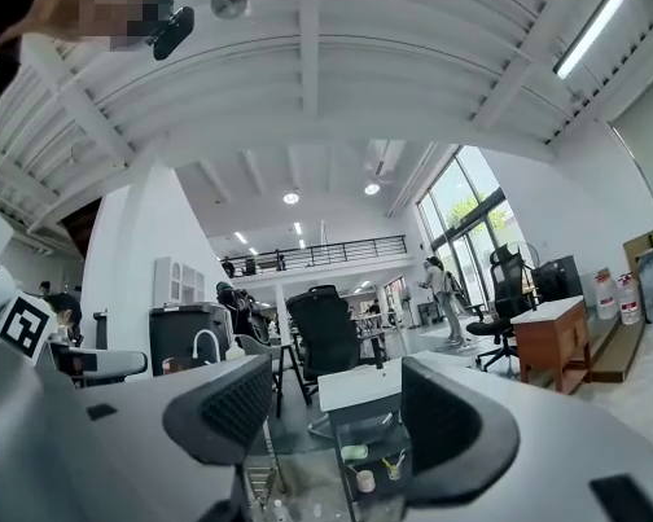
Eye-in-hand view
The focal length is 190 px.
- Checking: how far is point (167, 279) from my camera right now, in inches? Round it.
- 89 inches
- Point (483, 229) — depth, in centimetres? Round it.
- 395 centimetres
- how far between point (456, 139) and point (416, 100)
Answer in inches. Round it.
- 24 inches
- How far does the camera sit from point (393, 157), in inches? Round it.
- 210 inches
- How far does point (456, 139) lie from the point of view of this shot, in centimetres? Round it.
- 167 centimetres
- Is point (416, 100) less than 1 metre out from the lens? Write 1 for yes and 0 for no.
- 0
